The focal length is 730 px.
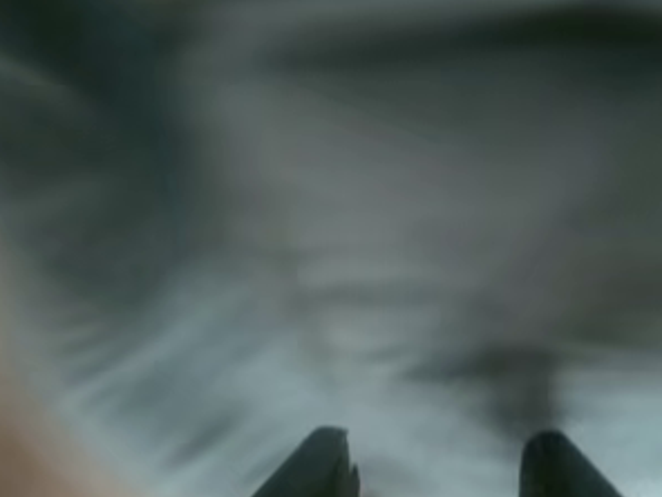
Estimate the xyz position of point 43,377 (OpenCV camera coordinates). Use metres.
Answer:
(-0.085, 0.038, 0.235)

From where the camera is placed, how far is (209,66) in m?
0.133

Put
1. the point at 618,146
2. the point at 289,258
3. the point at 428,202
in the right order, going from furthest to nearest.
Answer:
the point at 289,258 → the point at 428,202 → the point at 618,146

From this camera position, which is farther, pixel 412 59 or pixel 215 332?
pixel 215 332

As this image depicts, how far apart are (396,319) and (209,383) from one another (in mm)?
68

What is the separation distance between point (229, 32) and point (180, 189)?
0.135ft

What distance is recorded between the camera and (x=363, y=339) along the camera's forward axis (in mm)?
164

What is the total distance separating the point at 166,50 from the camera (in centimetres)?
13.6

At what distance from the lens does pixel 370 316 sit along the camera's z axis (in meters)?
0.159

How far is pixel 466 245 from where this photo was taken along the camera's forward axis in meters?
0.133

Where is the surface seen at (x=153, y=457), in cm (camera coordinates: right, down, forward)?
(-5.4, 6.4, 23.9)

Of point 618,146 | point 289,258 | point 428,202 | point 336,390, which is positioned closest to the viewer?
point 618,146

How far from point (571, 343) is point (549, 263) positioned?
0.021 m

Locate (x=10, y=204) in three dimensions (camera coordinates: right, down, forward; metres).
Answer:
(-0.077, -0.011, 0.188)

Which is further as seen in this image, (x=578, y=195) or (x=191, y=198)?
(x=191, y=198)

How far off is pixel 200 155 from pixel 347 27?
46mm

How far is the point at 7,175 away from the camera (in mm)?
181

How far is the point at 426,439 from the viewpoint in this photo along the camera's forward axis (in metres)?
0.177

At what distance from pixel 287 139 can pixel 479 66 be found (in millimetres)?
41

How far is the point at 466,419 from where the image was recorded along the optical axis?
0.545 feet

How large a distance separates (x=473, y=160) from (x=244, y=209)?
5.2cm

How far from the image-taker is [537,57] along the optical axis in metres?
0.104

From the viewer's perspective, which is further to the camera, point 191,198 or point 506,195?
point 191,198
